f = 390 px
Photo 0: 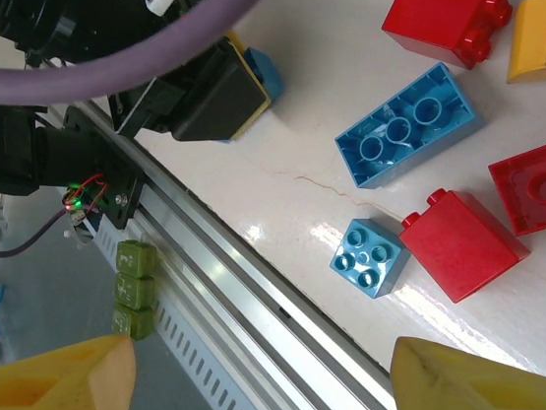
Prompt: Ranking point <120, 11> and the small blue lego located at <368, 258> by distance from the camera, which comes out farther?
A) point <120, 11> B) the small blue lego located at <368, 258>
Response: B) the small blue lego located at <368, 258>

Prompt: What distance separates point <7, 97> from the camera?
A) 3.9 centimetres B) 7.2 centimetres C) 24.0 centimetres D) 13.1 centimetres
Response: B) 7.2 centimetres

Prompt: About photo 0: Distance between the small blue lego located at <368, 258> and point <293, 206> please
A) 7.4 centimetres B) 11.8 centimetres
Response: A) 7.4 centimetres

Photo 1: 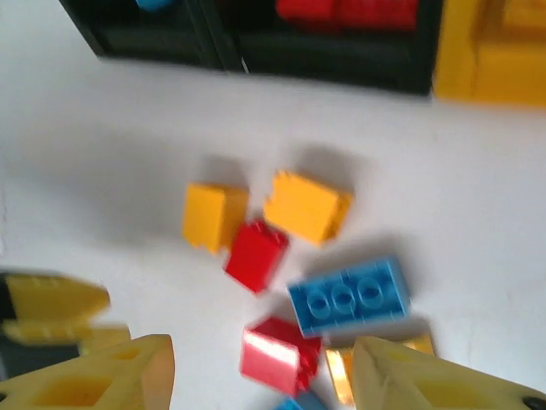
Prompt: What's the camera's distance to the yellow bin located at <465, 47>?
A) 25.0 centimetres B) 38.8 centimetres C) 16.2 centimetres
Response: C) 16.2 centimetres

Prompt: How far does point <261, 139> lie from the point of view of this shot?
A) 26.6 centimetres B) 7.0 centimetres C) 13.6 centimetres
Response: A) 26.6 centimetres

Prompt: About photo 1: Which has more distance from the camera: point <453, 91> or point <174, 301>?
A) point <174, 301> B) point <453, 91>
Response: A) point <174, 301>

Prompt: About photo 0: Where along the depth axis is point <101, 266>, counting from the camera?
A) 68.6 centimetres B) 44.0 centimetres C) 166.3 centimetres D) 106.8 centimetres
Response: B) 44.0 centimetres

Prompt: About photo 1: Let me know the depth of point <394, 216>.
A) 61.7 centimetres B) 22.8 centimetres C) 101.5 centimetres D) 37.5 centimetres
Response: B) 22.8 centimetres

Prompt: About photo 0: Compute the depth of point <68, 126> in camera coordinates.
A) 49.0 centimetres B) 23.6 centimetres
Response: A) 49.0 centimetres

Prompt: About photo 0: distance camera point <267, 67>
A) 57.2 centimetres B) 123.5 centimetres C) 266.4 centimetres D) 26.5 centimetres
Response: D) 26.5 centimetres

